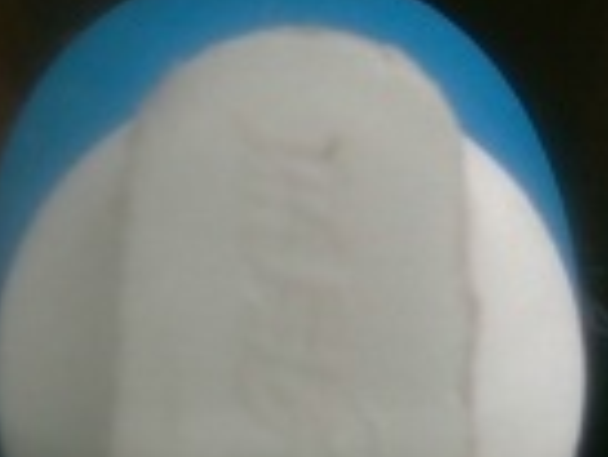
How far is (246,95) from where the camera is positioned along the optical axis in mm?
72

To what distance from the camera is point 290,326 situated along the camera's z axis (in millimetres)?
70

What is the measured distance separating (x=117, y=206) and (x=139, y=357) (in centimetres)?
1.1

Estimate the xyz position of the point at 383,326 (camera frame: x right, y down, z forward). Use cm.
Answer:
(0.6, 0.7, 7.1)

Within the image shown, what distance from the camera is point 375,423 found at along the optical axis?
2.76 inches

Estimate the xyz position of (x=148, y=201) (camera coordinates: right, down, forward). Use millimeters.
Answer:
(-12, -2, 70)

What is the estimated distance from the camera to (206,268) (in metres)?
0.07

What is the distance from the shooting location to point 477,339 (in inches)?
2.86

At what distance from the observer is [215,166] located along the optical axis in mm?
71

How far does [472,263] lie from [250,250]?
0.02 meters

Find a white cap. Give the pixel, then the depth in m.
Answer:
(286, 414), 0.069 m

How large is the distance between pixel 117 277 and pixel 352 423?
20 mm

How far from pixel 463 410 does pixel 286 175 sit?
0.070 feet

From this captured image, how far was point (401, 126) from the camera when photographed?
0.242 ft

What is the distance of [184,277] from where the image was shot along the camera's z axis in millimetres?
69
